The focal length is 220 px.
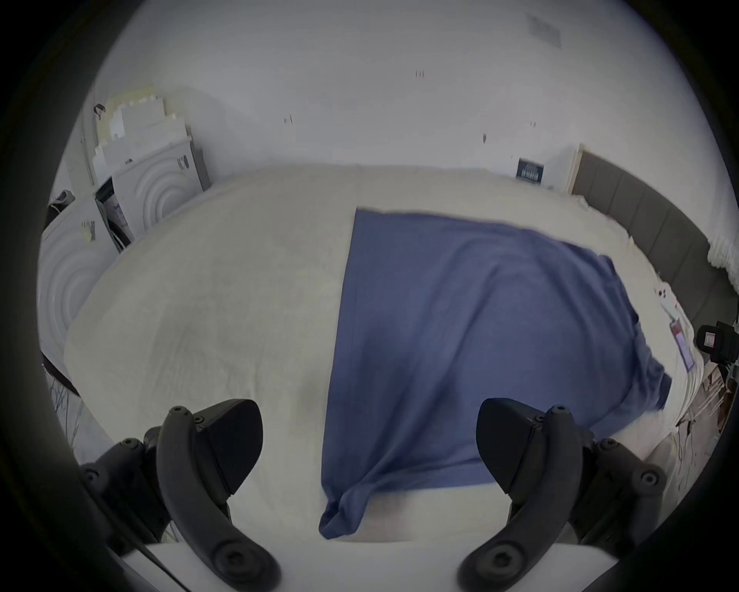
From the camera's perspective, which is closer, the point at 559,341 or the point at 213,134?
the point at 559,341

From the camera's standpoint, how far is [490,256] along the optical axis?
351 mm

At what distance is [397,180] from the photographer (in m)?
0.670

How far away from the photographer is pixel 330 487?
5.58 inches

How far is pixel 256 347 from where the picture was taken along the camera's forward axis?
24.1 centimetres

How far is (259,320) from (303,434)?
0.162 metres

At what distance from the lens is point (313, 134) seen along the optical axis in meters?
0.883

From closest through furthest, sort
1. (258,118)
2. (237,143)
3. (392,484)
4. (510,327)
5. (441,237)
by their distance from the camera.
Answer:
1. (392,484)
2. (510,327)
3. (441,237)
4. (258,118)
5. (237,143)

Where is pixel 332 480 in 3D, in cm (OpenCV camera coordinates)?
(-3.3, 16.3, 14.6)

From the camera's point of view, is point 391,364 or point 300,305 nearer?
point 391,364

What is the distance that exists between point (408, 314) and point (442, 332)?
0.049 m

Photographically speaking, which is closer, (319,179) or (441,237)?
(441,237)

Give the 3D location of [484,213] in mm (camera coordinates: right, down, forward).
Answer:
(294, -214, 486)

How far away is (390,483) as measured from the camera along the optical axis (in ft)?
0.474

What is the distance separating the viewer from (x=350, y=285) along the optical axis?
0.310 m

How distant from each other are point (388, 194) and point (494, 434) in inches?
23.40

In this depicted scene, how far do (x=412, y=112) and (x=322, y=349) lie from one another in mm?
1100

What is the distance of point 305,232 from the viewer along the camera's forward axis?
41.6 centimetres

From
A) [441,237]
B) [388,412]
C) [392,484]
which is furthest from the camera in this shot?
[441,237]

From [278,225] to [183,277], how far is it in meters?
0.239

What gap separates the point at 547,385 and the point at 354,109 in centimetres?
119.6

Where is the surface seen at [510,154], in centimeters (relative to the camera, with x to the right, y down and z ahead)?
(74.0, -75.0, 83.2)

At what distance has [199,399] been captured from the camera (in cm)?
18.7
